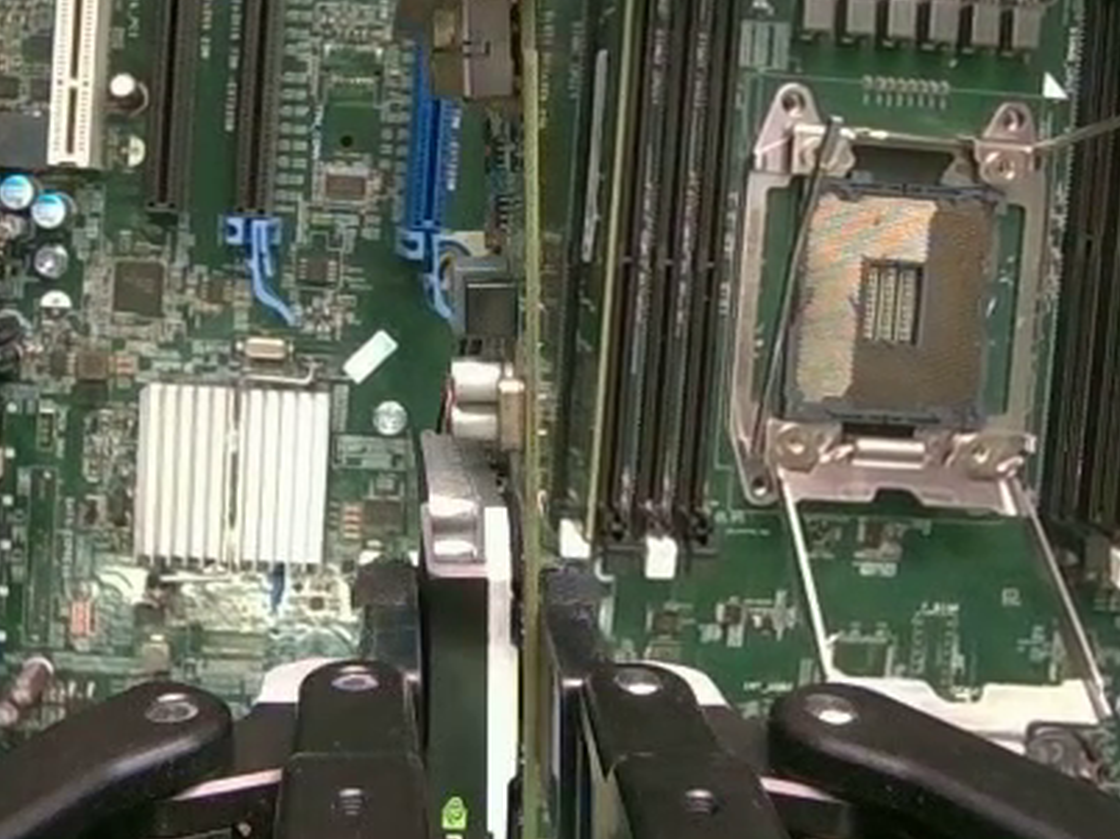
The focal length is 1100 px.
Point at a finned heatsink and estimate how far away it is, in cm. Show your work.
Pixel: (229, 478)
Endpoints: (137, 472), (327, 472)
Size in the image = 327 − 137 = 190 px
Actual size ≈ 4.4 cm
Distance = focal length × actual size / size in the image = 1100 × 4.4 / 190 = 25.5 cm
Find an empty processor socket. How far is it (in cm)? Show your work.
Pixel: (884, 305)
Endpoints: (883, 422), (899, 185)
Size in the image = √((899 − 883)² + (422 − 185)²) = 238 px
Actual size ≈ 5.8 cm
Distance = focal length × actual size / size in the image = 1100 × 5.8 / 238 = 26.8 cm
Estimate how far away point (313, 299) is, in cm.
26.3
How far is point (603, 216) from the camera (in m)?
0.259
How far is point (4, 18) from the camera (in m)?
0.256
